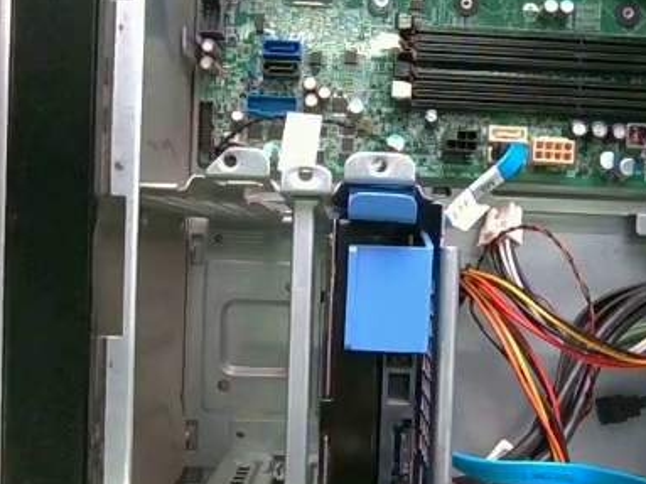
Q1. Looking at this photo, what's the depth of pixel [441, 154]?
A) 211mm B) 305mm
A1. B)

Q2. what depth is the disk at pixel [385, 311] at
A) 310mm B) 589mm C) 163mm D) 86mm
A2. C)

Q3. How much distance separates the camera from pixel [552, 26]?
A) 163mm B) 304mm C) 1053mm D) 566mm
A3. B)

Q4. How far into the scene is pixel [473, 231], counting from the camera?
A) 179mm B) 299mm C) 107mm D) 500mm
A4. B)

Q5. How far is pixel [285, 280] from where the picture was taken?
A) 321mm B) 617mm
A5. A)

